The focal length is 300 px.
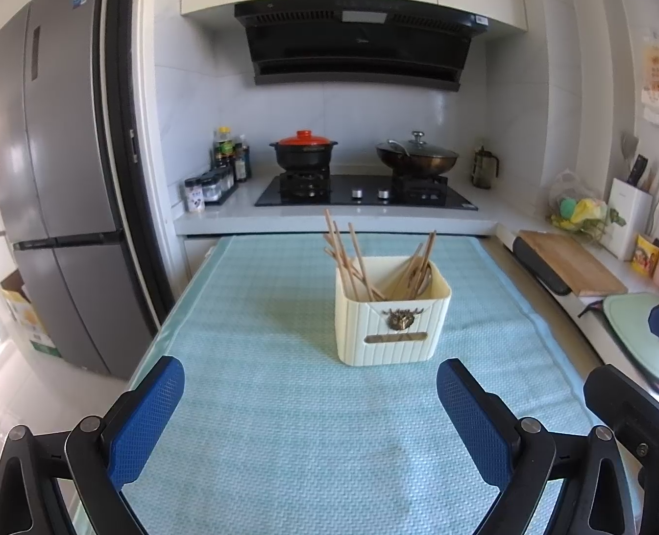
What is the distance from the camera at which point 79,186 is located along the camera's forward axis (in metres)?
0.711

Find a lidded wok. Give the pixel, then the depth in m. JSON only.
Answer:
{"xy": [417, 155], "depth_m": 0.926}

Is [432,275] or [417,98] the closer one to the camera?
[432,275]

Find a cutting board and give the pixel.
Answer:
(571, 263)

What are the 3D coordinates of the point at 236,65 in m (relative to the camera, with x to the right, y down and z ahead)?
(-0.395, -0.908, 1.086)

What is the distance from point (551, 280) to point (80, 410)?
1922mm

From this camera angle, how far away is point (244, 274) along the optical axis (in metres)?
0.683

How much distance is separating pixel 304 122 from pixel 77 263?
111.7cm

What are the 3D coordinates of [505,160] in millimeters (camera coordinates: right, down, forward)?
(760, -458, 1079)

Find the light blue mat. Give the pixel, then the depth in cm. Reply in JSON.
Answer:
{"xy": [292, 439], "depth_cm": 33.6}

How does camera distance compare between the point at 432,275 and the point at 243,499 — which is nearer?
the point at 243,499

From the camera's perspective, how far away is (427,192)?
3.379ft

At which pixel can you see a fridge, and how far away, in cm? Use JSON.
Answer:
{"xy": [61, 224], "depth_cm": 77.4}

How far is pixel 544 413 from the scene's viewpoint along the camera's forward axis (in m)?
0.336

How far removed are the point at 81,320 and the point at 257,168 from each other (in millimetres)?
1085

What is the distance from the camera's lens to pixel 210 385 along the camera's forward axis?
40.3 centimetres

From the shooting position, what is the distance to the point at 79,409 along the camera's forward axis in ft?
3.252

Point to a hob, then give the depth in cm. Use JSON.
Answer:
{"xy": [365, 192], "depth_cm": 105.6}

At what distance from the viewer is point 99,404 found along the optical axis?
1.049 meters

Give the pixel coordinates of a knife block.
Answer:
(630,224)

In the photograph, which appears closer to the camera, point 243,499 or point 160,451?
point 243,499

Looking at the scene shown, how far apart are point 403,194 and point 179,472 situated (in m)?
1.030

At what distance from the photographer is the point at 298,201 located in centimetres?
95.8
